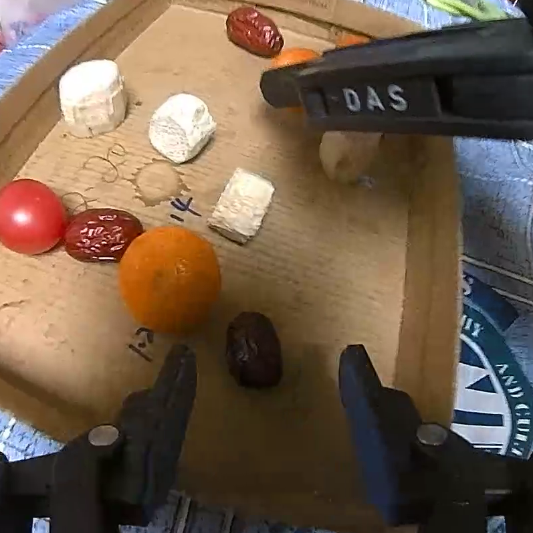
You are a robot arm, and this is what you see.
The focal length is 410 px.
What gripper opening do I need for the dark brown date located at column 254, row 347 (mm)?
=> 19 millimeters
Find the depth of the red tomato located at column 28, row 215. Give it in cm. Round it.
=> 13 centimeters
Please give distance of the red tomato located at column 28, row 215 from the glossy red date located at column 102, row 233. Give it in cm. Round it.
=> 3 centimeters
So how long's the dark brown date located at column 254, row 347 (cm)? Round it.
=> 3 centimeters
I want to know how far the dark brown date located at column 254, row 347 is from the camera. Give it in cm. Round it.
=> 14 centimeters
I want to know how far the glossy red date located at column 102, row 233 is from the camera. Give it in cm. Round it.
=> 14 centimeters
